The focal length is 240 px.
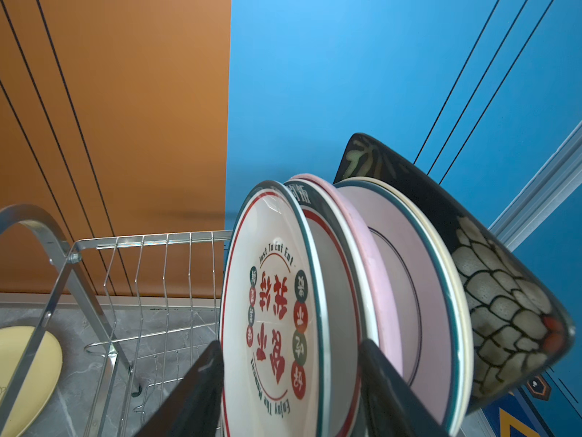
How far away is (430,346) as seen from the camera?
0.447 feet

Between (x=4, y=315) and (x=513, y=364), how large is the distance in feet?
2.50

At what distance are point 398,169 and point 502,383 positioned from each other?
0.13m

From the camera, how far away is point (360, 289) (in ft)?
0.37

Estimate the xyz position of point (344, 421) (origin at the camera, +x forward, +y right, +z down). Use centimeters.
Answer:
(11.3, 2.4, 8.5)

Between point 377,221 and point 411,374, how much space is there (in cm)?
9.0

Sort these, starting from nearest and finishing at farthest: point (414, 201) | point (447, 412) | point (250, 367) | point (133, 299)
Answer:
point (447, 412), point (414, 201), point (250, 367), point (133, 299)

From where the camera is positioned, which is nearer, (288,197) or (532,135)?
(288,197)

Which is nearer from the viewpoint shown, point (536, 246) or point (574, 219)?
point (574, 219)

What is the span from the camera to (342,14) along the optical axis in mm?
293

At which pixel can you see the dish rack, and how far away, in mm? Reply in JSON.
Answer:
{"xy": [18, 216], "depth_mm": 170}

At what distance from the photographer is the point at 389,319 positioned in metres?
0.11

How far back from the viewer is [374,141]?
20.8 cm

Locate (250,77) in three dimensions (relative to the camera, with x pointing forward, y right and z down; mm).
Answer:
(325, -55, -178)

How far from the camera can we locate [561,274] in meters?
0.45

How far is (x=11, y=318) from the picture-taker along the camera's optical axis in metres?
0.48

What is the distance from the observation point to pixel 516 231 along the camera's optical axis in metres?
0.51

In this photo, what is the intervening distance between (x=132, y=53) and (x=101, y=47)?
0.110ft
